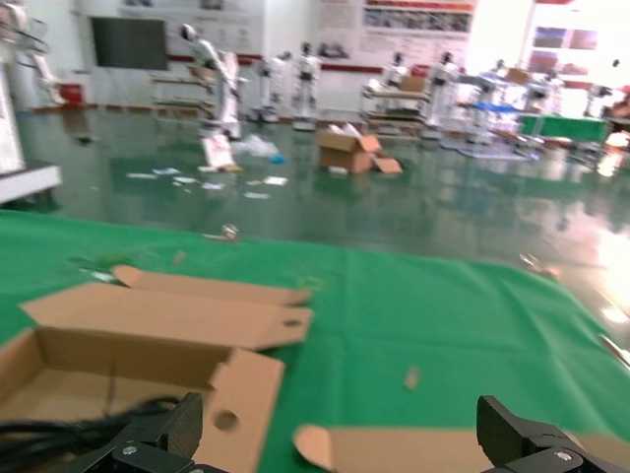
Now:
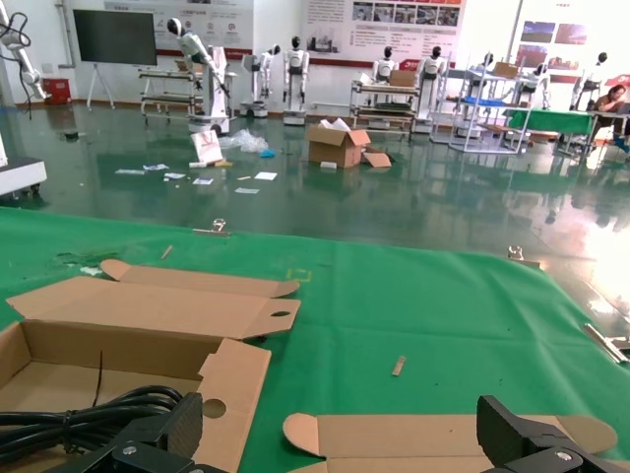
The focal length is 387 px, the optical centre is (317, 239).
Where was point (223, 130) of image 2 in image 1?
[234, 135]
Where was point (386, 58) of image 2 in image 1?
[396, 64]
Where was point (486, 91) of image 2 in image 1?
[497, 96]
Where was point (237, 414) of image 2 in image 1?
[249, 427]
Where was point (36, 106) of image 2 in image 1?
[51, 111]
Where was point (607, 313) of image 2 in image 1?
[621, 323]
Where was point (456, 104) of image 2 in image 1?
[466, 110]
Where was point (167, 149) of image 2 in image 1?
[178, 153]
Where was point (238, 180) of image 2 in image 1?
[248, 185]
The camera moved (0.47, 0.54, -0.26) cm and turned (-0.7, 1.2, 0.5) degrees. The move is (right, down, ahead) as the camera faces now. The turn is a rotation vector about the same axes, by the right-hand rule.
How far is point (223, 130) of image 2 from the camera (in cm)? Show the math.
In image 1: (234, 135)
Lens distortion: small
Corrected for the turn = (234, 135) rotated by (0.7, -1.2, -0.5) degrees = (224, 130)
Parallax in x = 224 - 223 = 1 px, too small to triangulate
Estimated depth ≈ 507.3 cm
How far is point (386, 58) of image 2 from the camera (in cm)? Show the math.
In image 1: (396, 64)
Lens distortion: small
Corrected for the turn = (396, 64) rotated by (0.7, -1.2, -0.5) degrees = (386, 58)
Parallax in x = 386 - 386 = 0 px, too small to triangulate
Estimated depth ≈ 542.0 cm
